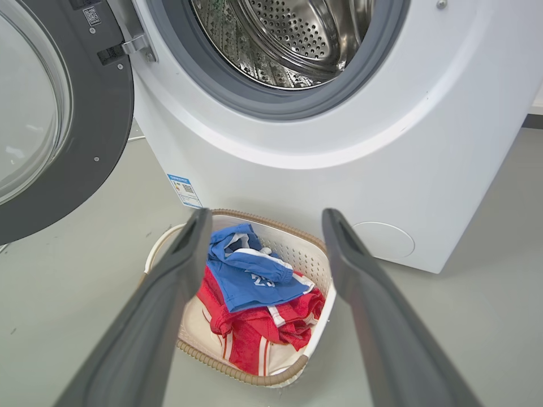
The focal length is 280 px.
What's the distance from my viewpoint to the surface at 381,252? -> 54.6cm
i need the depth for the surface at 81,333 -> 57.5cm
How far away does the surface at 337,58 sit from the point where this was shot? -> 70.1cm
